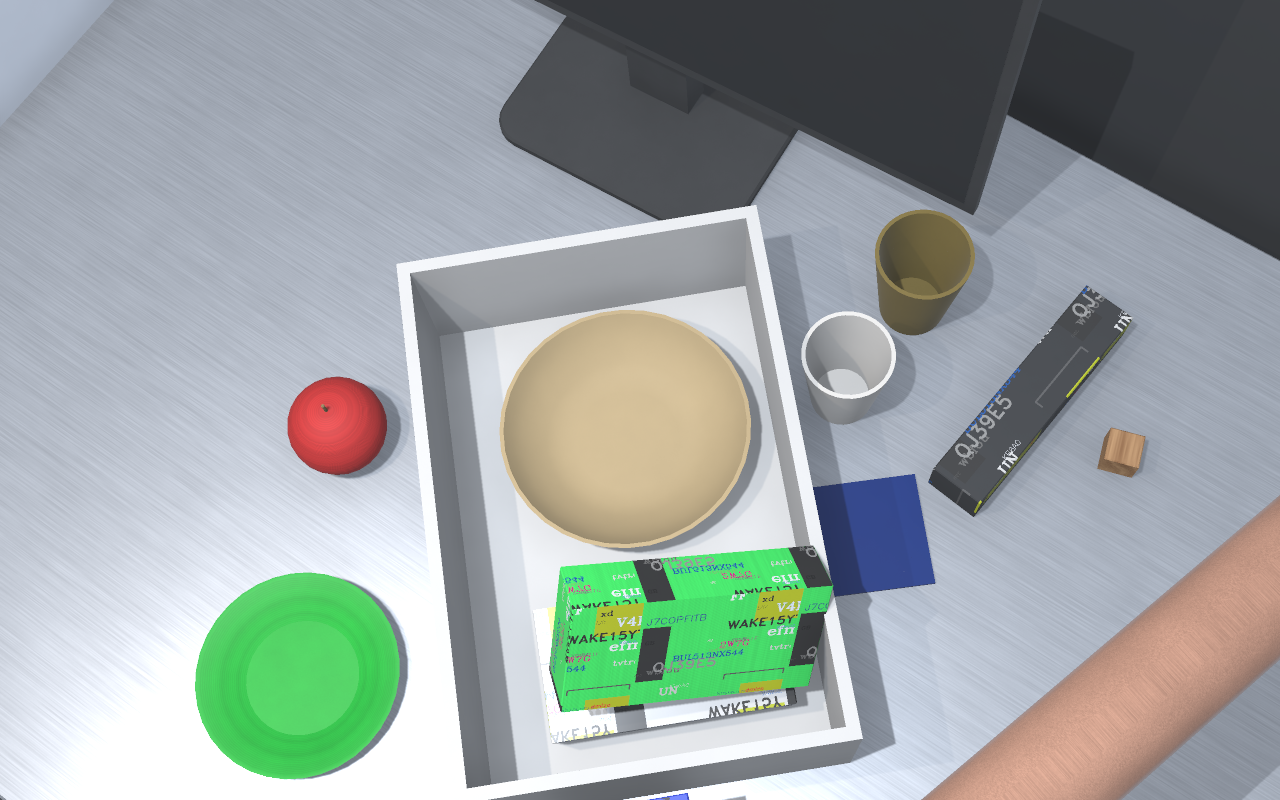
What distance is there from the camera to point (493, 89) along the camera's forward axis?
130.0 cm

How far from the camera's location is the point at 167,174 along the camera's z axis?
4.233ft

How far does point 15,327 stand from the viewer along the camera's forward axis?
125.0cm

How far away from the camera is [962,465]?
1.127 meters

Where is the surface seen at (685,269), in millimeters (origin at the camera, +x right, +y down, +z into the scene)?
(34, -98, 1177)

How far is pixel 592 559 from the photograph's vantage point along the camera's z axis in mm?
1153

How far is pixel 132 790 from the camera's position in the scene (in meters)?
1.118

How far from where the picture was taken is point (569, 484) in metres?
1.167

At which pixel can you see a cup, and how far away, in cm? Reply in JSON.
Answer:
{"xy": [846, 365], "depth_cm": 118.6}

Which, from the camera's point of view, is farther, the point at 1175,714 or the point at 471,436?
the point at 471,436

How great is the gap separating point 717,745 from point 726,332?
0.314m

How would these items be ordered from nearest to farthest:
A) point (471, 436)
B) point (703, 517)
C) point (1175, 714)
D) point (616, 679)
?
point (1175, 714) < point (616, 679) < point (703, 517) < point (471, 436)

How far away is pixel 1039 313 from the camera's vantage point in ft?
3.944

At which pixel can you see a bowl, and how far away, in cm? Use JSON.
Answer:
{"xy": [625, 428], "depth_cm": 118.3}

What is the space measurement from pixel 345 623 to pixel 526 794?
0.747ft

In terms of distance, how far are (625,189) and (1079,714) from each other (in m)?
0.768

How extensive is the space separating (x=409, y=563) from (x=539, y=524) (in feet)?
0.331

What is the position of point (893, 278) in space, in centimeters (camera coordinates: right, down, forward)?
(19.5, -9.4, 120.7)

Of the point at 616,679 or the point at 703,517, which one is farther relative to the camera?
the point at 703,517
